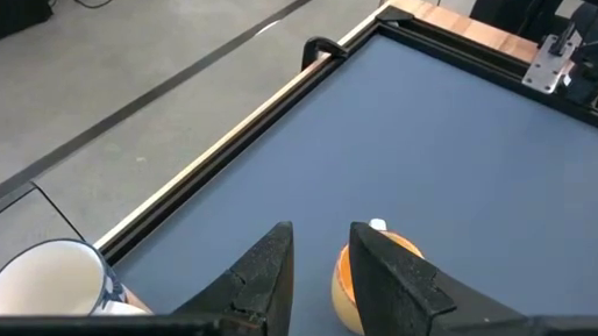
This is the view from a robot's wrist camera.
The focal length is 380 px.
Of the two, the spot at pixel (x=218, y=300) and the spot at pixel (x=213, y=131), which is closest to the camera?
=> the spot at pixel (x=218, y=300)
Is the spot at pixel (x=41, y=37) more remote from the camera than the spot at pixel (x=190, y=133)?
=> yes
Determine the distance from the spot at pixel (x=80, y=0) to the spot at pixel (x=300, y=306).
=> around 9.1 ft
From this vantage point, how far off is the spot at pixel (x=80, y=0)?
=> around 8.0 ft
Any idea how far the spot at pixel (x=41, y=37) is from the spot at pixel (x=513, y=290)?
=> around 8.6 ft
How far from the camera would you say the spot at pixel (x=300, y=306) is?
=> around 1.4 ft
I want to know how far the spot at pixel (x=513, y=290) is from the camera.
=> around 1.5 ft
